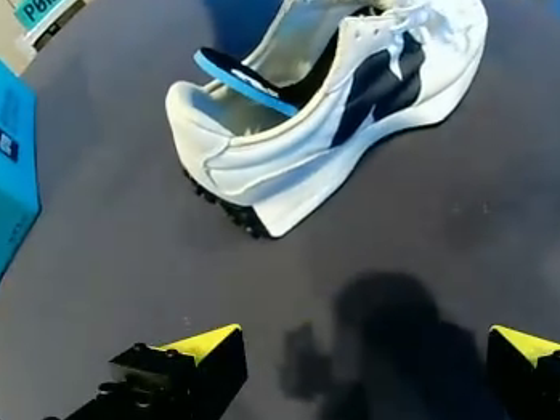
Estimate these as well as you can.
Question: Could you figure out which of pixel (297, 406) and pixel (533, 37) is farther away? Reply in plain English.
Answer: Pixel (533, 37).

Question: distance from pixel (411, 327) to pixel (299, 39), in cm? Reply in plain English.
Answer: That's roughly 21.5 centimetres.

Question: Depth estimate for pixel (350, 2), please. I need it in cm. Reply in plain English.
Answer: Somewhere near 20.7 centimetres.

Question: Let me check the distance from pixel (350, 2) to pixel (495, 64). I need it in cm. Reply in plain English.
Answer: Roughly 15.6 centimetres.

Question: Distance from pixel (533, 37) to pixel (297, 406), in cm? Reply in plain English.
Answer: Around 40.3 centimetres, point to point.

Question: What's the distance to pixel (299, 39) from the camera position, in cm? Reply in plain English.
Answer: It's 22.3 centimetres away.

